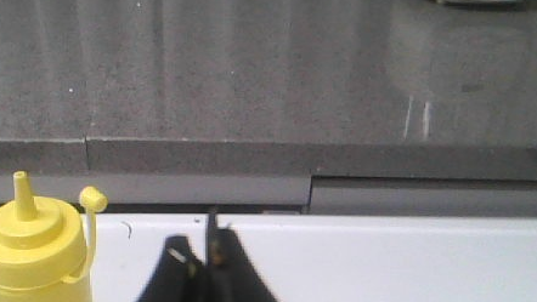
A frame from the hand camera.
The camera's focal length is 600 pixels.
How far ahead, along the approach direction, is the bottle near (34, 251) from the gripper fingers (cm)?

In the gripper's forward direction, the gap from the tips to the bottle near (34, 251) measures 19.0 cm.

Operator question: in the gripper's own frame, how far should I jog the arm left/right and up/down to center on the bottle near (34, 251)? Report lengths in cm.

The in-plane displacement from the gripper axis to the bottle near (34, 251) amounts to 9.3 cm to the left and 11.9 cm down.

